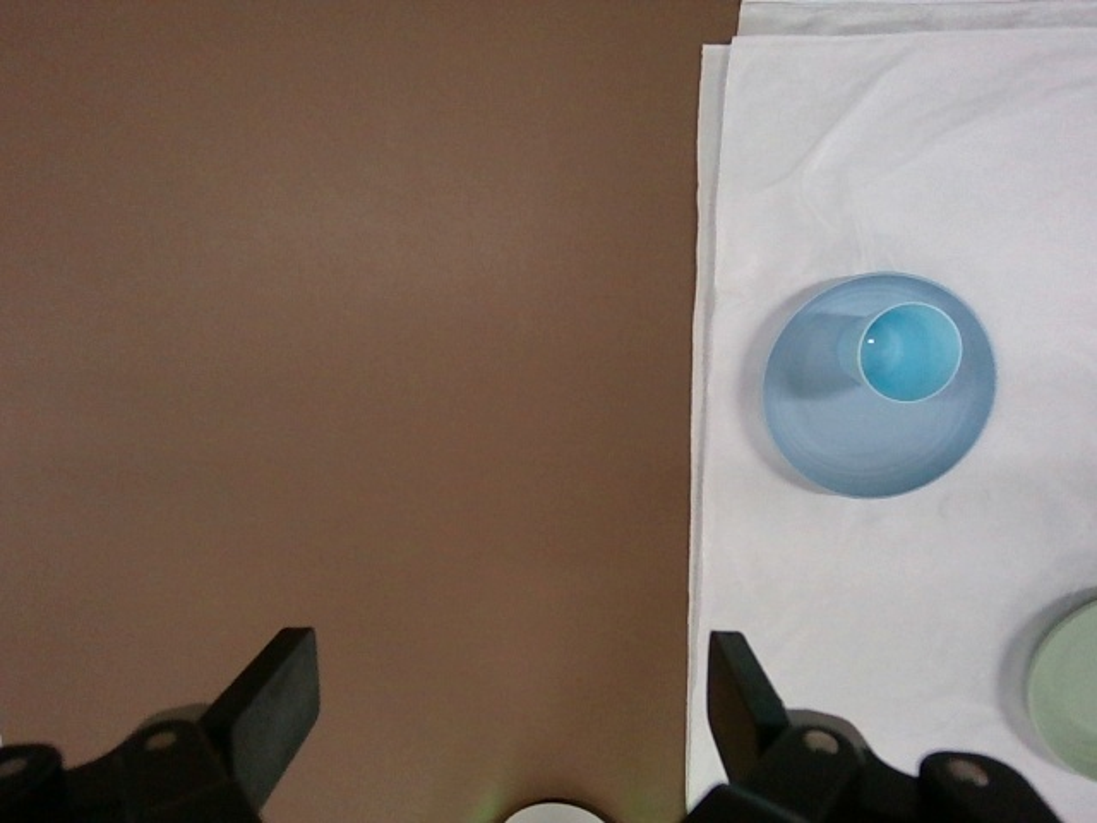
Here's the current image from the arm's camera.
The plate @ 863,444 — how wide is it in reality, in centimetres? Just the number.
Answer:
19.6
Say how far the cup @ 904,350 is from the plate @ 863,444. Answer in centimetres. Just the number.
Answer:
9.0
